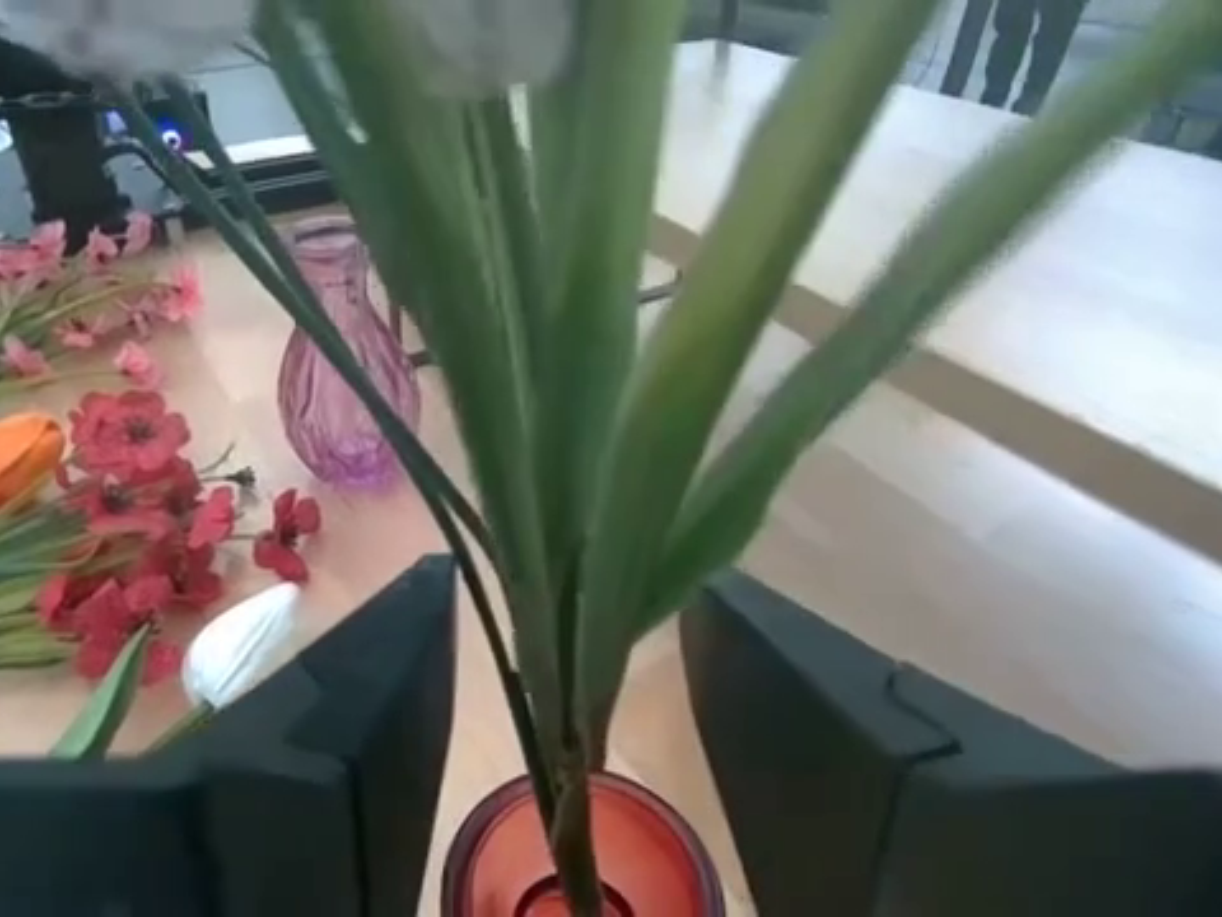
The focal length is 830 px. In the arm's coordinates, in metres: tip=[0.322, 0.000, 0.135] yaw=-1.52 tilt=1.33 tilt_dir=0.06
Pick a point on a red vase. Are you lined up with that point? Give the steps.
Red vase: pixel (660, 880)
Spot straight below the gripper: (576, 594)
Error right in the image ≈ 0.013 m
Error up in the image ≈ -0.012 m
Image right, in the arm's axes = (cos(yaw), sin(yaw)) = (cos(-1.52), sin(-1.52)) = (0.051, -0.999)
Image up, in the arm's axes = (-sin(yaw), cos(yaw)) = (0.999, 0.051)
Move = error right × image right + error up × image up = 0.013 × (0.051, -0.999) + (-0.012) × (0.999, 0.051) = (-0.011, -0.014) m
Target = tip + move = (0.322, 0.000) + (-0.011, -0.014) = (0.311, -0.014) m
Distance to move = √((-0.011)² + (-0.014)²) = 0.018 m
Lined up (within 0.02 m)? 0.018 < 0.02, so yes
